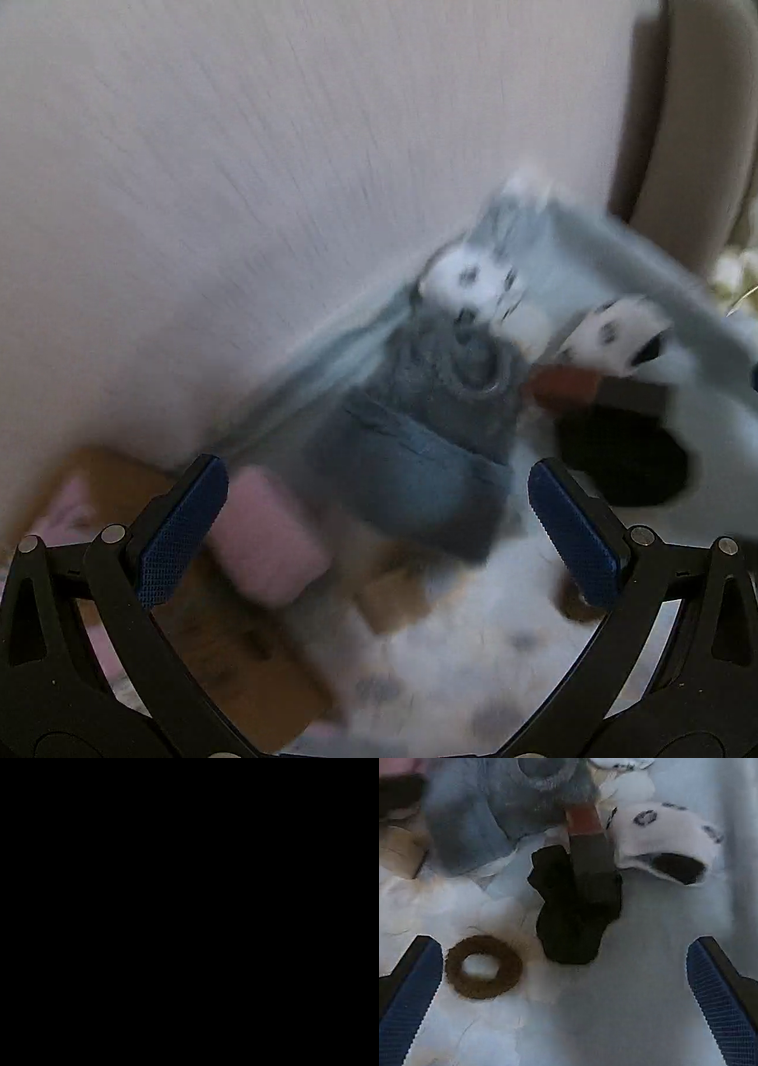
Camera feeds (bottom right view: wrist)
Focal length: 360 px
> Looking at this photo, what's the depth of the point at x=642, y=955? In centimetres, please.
20.3 centimetres
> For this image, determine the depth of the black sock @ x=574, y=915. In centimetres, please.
19.9 centimetres
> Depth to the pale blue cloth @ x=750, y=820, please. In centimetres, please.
19.4 centimetres
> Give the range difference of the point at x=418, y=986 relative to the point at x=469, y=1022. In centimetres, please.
-11.2 centimetres
